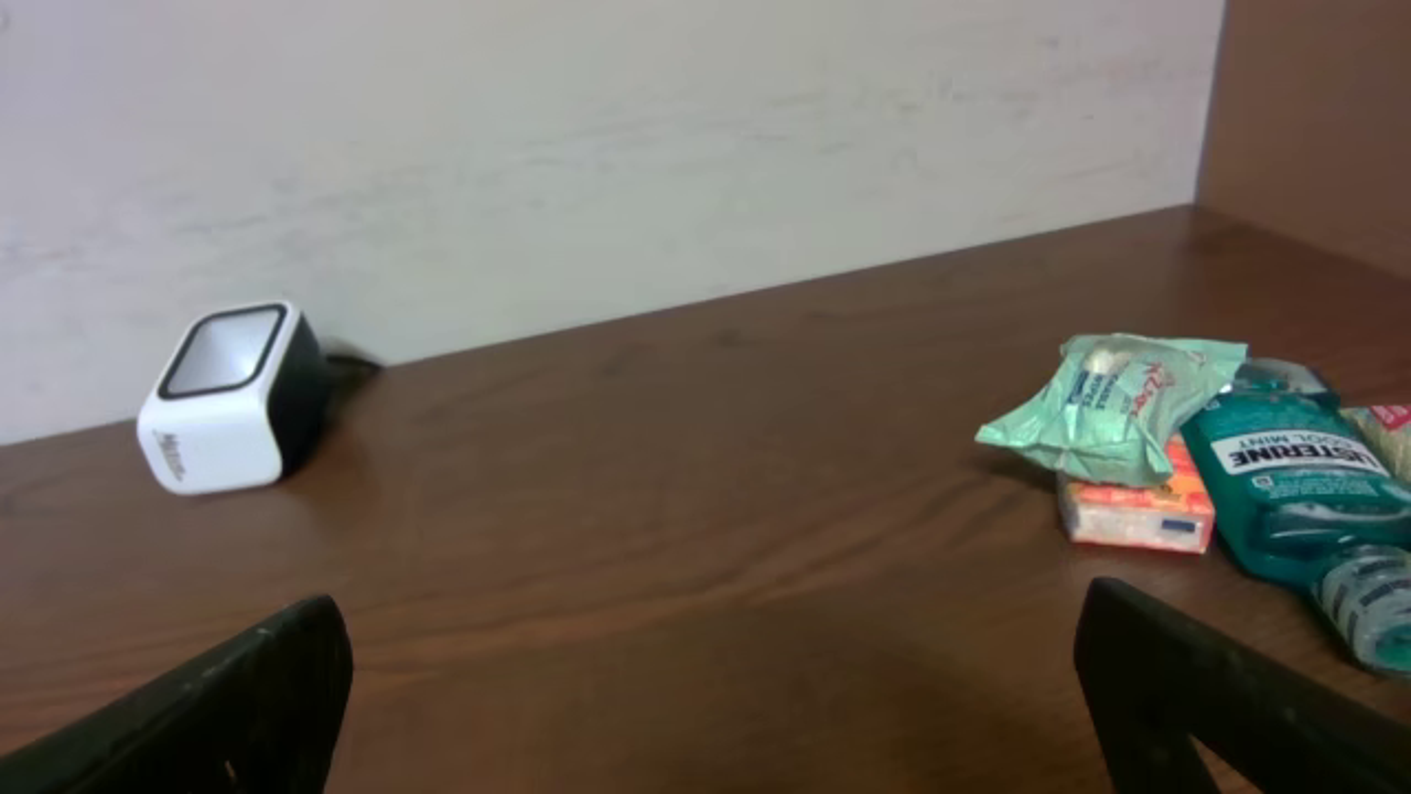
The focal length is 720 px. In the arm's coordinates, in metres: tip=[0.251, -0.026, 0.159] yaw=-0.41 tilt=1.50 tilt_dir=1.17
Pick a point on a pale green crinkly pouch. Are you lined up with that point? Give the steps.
Pale green crinkly pouch: pixel (1114, 398)
Where the gripper would land if lowered vertically: below the picture
Error right in the picture ≈ 0.166 m
Error up in the picture ≈ 0.207 m
Picture right, in the arm's axes = (cos(yaw), sin(yaw)) = (cos(-0.41), sin(-0.41)) = (0.917, -0.399)
Picture up, in the arm's axes = (-sin(yaw), cos(yaw)) = (0.399, 0.917)
Move = error right × picture right + error up × picture up = 0.166 × (0.917, -0.399) + 0.207 × (0.399, 0.917) = (0.235, 0.124) m
Target = tip + move = (0.251, -0.026) + (0.235, 0.124) = (0.486, 0.098) m
Distance to move = √(0.235² + 0.124²) = 0.266 m
Lined up (within 0.02 m)? 0.266 ≥ 0.02, so no
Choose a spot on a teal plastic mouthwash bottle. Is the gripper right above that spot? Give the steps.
Teal plastic mouthwash bottle: pixel (1304, 497)
Where the gripper would land if lowered vertically: below the picture
Error right in the picture ≈ 0.219 m
Error up in the picture ≈ 0.161 m
Picture right, in the arm's axes = (cos(yaw), sin(yaw)) = (cos(-0.41), sin(-0.41)) = (0.917, -0.399)
Picture up, in the arm's axes = (-sin(yaw), cos(yaw)) = (0.399, 0.917)
Move = error right × picture right + error up × picture up = 0.219 × (0.917, -0.399) + 0.161 × (0.399, 0.917) = (0.265, 0.060) m
Target = tip + move = (0.251, -0.026) + (0.265, 0.060) = (0.516, 0.034) m
Distance to move = √(0.265² + 0.060²) = 0.272 m
Lined up (within 0.02 m)? 0.272 ≥ 0.02, so no
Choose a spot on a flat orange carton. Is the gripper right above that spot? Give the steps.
Flat orange carton: pixel (1136, 512)
Where the gripper would land if lowered vertically: below the picture
Error right in the picture ≈ 0.166 m
Error up in the picture ≈ 0.179 m
Picture right, in the arm's axes = (cos(yaw), sin(yaw)) = (cos(-0.41), sin(-0.41)) = (0.917, -0.399)
Picture up, in the arm's axes = (-sin(yaw), cos(yaw)) = (0.399, 0.917)
Move = error right × picture right + error up × picture up = 0.166 × (0.917, -0.399) + 0.179 × (0.399, 0.917) = (0.224, 0.098) m
Target = tip + move = (0.251, -0.026) + (0.224, 0.098) = (0.475, 0.072) m
Distance to move = √(0.224² + 0.098²) = 0.244 m
Lined up (within 0.02 m)? 0.244 ≥ 0.02, so no
